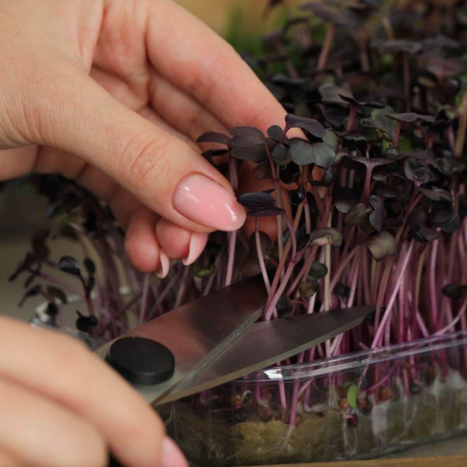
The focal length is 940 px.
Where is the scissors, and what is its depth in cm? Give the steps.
Pixel: (217, 341)
Edge pixels: (109, 364), (373, 308)
Apparent size = √((373 - 109)² + (364 - 308)²) = 270 px
Physical size ≈ 7.1 cm
Depth = focal length × physical size / apparent size = 940 × 7.1 / 270 = 24.7 cm
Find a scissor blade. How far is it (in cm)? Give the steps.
Pixel: (269, 347)
Edge pixels: (153, 401), (369, 306)
Apparent size = √((369 - 153)² + (401 - 306)²) = 236 px
Physical size ≈ 6.4 cm
Depth = focal length × physical size / apparent size = 940 × 6.4 / 236 = 25.5 cm
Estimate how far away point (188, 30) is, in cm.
30.8
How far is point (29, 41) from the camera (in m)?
0.269
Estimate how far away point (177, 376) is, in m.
0.229
